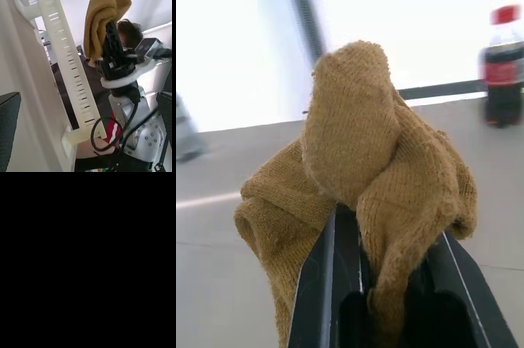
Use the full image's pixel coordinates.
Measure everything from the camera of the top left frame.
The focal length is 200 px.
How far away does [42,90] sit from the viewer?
1.429ft

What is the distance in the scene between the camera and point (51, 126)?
0.399m

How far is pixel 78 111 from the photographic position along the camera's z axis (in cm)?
39.8

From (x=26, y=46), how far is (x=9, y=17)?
0.078 metres

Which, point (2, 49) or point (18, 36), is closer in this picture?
point (2, 49)

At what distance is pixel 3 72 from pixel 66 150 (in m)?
0.248

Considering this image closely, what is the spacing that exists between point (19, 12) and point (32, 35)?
7.4 centimetres

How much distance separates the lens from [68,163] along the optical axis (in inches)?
16.02

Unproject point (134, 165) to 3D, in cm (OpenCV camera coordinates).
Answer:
(8.6, 14.2, 37.0)

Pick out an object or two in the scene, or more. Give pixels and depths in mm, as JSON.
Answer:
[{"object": "raised sock", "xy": [104, 15], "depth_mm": 299}]

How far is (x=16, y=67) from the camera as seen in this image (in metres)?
0.300

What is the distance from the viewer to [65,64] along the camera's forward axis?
406 mm

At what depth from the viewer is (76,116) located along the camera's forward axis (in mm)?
400

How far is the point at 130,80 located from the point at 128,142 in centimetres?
11.9

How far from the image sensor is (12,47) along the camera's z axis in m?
0.311

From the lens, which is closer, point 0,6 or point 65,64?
point 0,6

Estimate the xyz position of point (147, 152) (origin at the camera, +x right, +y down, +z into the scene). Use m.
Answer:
(0.106, 0.117, 0.364)

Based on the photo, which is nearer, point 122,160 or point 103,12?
point 103,12
